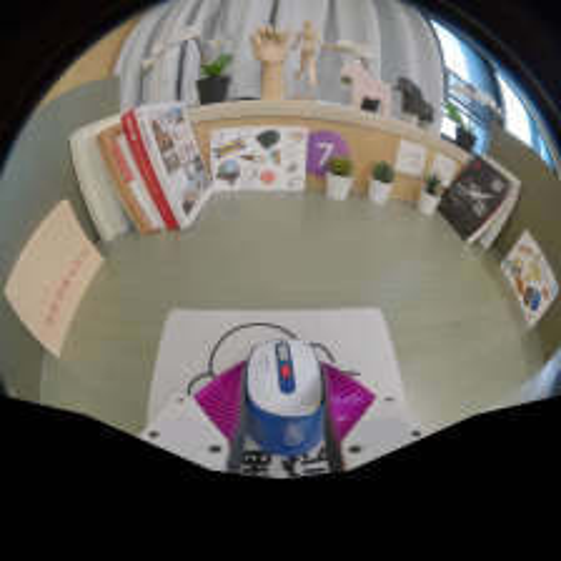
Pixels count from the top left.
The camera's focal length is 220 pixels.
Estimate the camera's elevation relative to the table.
8.2 inches
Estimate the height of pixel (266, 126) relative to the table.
5.9 inches
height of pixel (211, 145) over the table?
4.4 inches
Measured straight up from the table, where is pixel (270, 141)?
4.5 inches
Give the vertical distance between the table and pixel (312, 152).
3.5 inches
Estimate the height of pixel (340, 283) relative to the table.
0.0 inches
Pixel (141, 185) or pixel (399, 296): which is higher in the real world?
pixel (141, 185)
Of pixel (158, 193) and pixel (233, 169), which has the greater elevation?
pixel (158, 193)
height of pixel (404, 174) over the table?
2.8 inches
